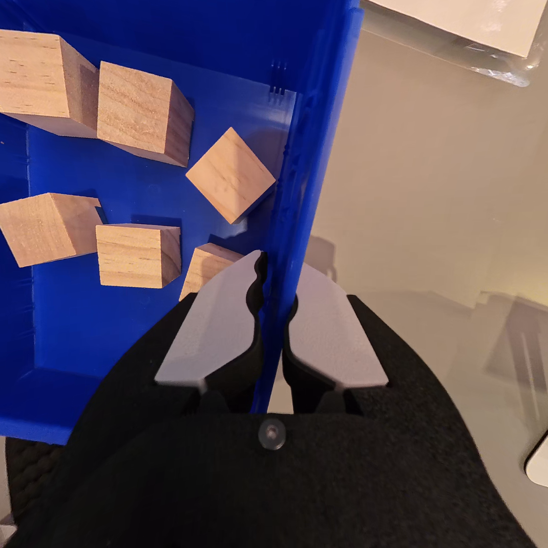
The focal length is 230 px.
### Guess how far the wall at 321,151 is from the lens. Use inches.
3.1

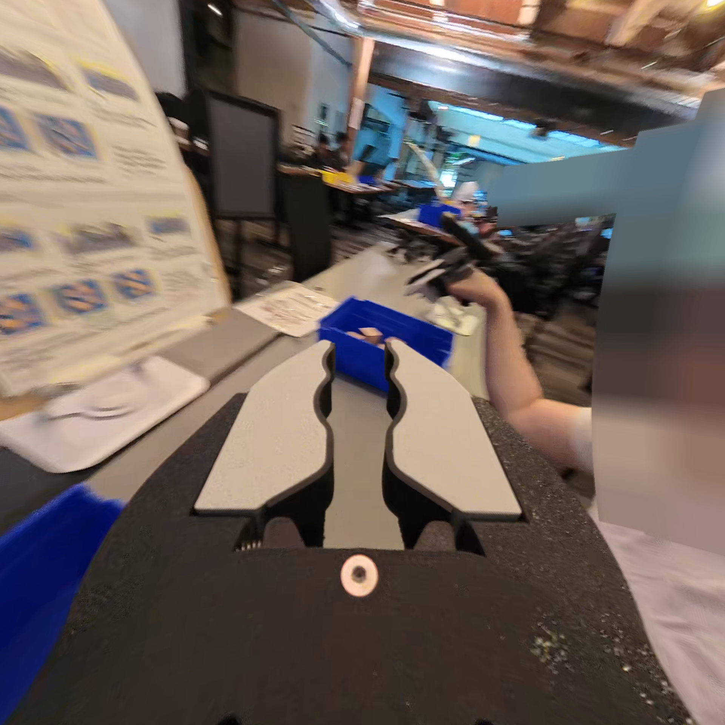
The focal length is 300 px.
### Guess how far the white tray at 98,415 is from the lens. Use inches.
17.0

